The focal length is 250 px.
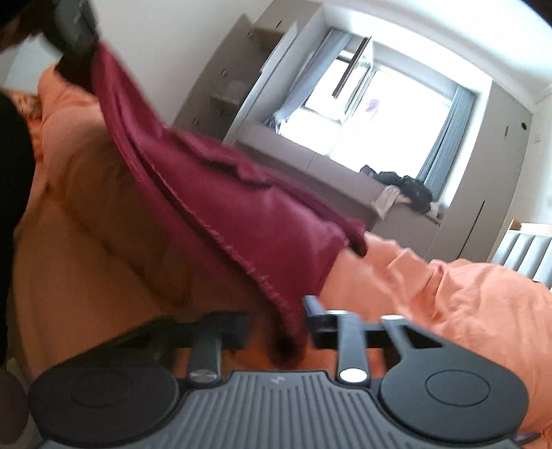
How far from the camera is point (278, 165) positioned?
2366 millimetres

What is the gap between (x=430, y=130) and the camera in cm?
230.0

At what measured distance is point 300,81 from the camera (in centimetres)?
225.8

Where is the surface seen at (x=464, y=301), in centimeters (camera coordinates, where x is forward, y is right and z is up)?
(34.8, 31.9, -11.1)

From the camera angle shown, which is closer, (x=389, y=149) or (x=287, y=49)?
(x=287, y=49)

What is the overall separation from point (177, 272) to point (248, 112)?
209.2cm

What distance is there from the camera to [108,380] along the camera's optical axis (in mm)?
47

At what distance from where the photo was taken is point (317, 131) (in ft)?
8.325

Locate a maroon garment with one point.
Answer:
(241,207)

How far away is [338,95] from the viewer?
1896 millimetres

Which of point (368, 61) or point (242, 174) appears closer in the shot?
point (242, 174)

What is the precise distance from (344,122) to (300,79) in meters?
0.639

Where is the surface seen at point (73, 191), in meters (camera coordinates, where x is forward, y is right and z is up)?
(0.182, -0.196, 0.042)

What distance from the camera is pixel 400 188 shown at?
172.9cm

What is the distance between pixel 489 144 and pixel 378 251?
79.39 inches

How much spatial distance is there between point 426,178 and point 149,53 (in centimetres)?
253.8

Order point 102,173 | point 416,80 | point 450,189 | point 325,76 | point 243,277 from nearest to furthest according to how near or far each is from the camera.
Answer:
1. point 243,277
2. point 102,173
3. point 450,189
4. point 416,80
5. point 325,76

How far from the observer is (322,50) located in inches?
86.09
